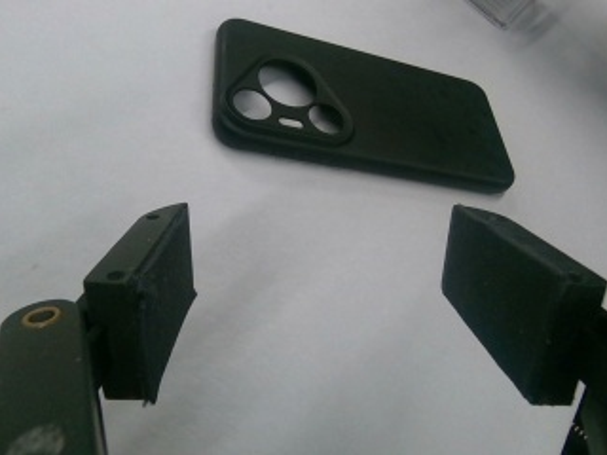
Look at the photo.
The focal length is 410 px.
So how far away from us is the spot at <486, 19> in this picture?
I'd estimate 32.1 cm.
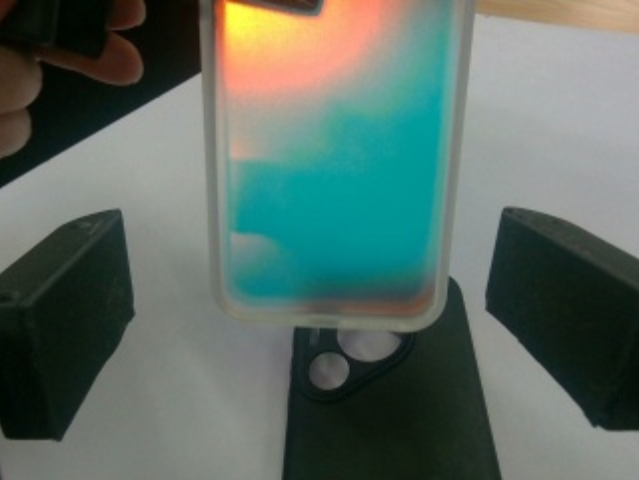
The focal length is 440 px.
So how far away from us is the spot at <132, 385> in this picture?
I'd estimate 21.1 cm.
